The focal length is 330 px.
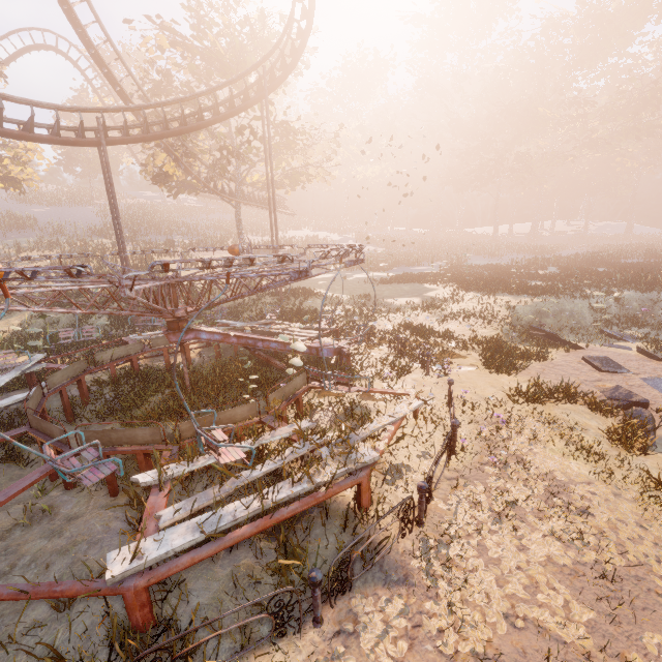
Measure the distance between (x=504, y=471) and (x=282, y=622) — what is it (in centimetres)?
438

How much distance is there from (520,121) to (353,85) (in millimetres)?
25727

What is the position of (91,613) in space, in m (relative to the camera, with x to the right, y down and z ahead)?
(-2.92, 3.45, 4.03)

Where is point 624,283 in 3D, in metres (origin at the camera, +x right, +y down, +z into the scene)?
(17.62, -2.83, 19.89)

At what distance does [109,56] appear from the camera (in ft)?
182

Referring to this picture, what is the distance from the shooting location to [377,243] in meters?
48.6

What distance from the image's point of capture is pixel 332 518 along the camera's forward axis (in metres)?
5.24

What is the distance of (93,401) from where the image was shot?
9844 millimetres

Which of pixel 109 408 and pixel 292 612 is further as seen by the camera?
pixel 109 408

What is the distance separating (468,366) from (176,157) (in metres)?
23.7

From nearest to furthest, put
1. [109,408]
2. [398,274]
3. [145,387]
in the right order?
[109,408] → [145,387] → [398,274]

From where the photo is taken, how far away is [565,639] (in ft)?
11.6

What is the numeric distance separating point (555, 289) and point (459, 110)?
56963mm

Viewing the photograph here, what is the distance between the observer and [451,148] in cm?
5200

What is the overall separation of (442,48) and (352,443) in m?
71.9

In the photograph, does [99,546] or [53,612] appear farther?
[99,546]

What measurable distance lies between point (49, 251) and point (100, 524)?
3756 centimetres

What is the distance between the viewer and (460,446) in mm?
6840

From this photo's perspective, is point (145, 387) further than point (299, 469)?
Yes

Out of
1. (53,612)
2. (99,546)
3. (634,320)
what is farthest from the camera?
(634,320)

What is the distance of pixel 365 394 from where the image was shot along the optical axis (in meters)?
9.25

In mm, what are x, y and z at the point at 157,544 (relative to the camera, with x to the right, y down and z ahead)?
(-2087, 2572, 3986)

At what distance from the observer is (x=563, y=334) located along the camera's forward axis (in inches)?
576
